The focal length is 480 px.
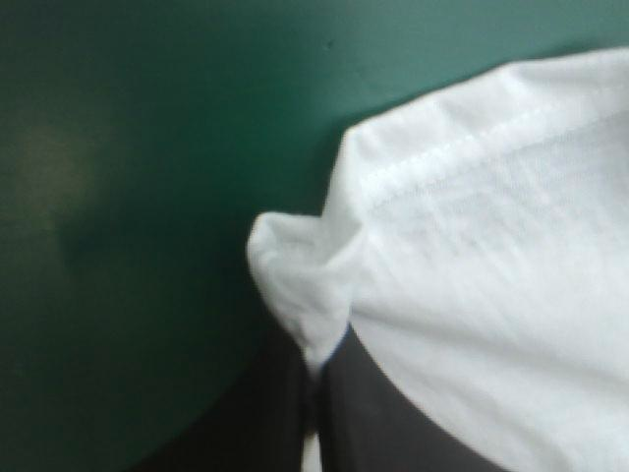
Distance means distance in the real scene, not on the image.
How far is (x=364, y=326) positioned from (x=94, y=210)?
0.069 m

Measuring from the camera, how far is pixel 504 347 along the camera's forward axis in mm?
130

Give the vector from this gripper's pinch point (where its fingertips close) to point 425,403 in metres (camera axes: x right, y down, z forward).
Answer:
(0.029, 0.020, 0.012)

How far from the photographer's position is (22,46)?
98 mm

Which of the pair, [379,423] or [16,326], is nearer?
[379,423]

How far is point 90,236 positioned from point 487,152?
0.311 feet

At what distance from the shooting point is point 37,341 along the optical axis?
123mm

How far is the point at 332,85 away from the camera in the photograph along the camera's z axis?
103mm

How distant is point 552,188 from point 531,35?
0.038 m

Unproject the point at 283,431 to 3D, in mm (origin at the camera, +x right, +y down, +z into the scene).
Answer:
(-4, 30, 67)

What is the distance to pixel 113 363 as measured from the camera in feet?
0.416

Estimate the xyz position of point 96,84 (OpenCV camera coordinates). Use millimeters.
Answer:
(-44, -26, 101)

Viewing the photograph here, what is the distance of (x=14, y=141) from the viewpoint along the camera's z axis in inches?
4.12

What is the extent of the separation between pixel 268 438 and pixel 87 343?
7.8 cm

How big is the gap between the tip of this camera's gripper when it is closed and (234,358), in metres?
0.025

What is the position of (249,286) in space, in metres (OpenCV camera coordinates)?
(-0.015, 0.019, 0.121)

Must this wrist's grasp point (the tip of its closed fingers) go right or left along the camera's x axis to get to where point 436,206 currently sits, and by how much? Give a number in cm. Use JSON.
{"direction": "right", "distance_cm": 2.9}

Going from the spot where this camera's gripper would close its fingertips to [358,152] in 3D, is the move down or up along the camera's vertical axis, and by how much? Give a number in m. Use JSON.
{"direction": "up", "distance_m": 0.045}

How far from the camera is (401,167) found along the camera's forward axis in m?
0.113

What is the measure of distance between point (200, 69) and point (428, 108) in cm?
4.9

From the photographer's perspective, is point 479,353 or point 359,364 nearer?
point 359,364

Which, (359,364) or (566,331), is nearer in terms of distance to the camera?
(359,364)

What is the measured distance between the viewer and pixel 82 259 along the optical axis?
4.54 inches

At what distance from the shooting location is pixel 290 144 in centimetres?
10.7

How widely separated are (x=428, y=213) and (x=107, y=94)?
0.252 ft
